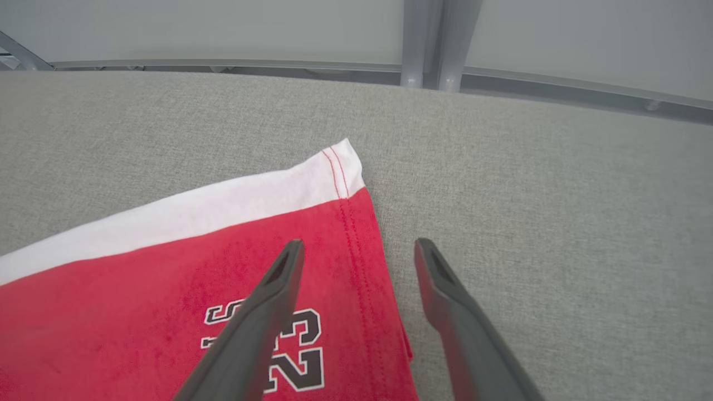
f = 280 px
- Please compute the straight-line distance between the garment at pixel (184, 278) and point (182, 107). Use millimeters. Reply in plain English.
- Looks like 144 mm.
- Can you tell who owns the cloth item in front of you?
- No, I can't tell who owns it from a photo.
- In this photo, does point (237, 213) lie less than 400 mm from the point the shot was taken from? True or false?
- True.
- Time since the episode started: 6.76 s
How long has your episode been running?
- 6.76 s
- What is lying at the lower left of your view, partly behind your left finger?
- a piece of red and white fabric
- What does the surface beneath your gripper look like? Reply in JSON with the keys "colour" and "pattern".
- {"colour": "grey", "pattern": "plain, finely speckled"}
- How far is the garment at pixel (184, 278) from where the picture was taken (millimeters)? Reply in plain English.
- About 154 mm from the camera.
